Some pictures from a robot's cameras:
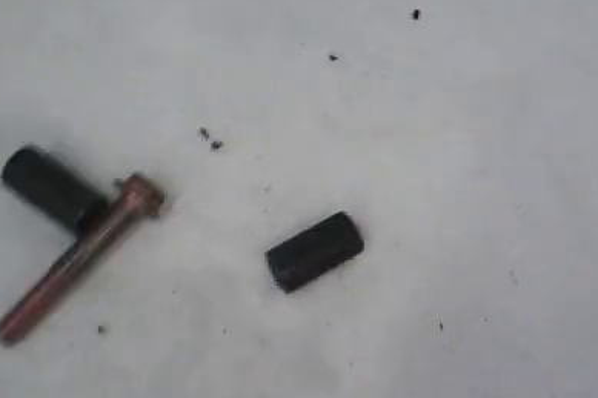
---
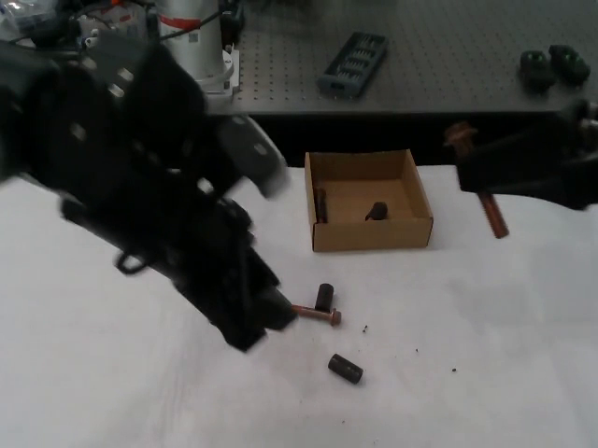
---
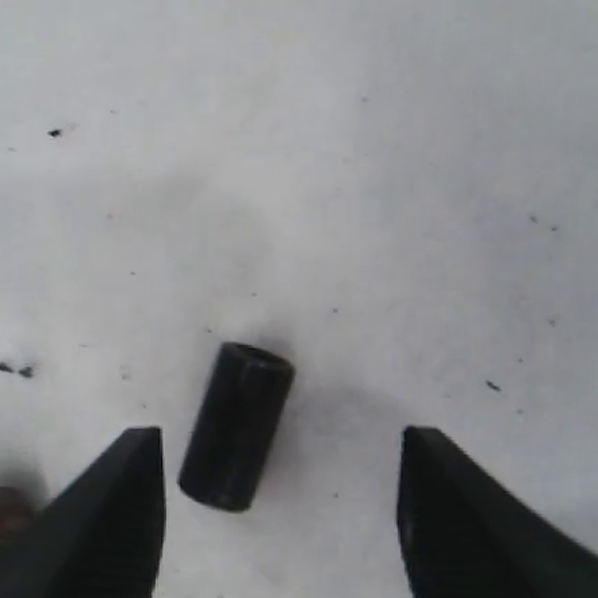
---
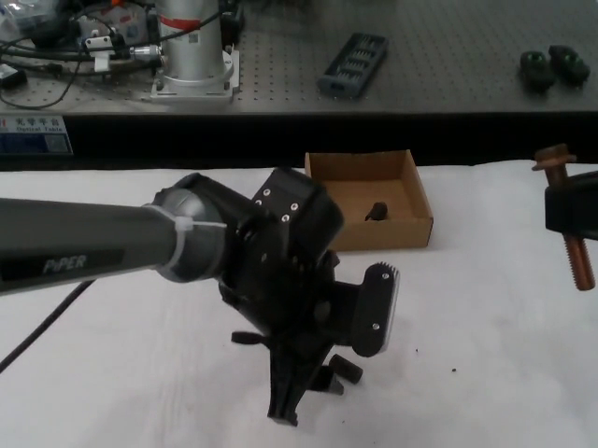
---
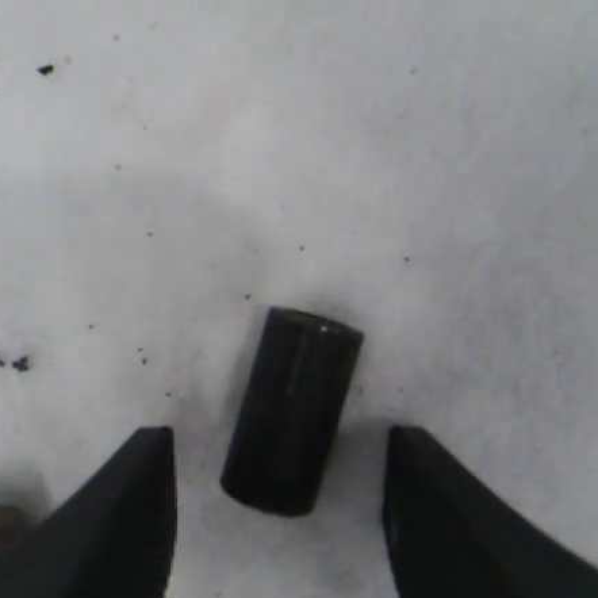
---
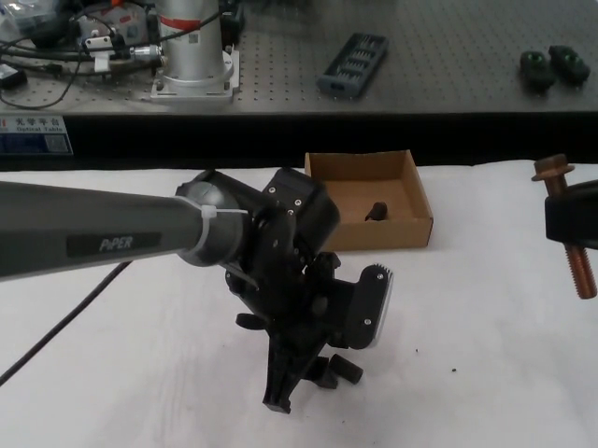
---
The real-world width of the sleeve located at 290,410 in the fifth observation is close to 1.7 cm.
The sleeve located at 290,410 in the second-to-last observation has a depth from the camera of 11.2 cm.
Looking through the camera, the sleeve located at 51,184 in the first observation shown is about 26.6 cm away.
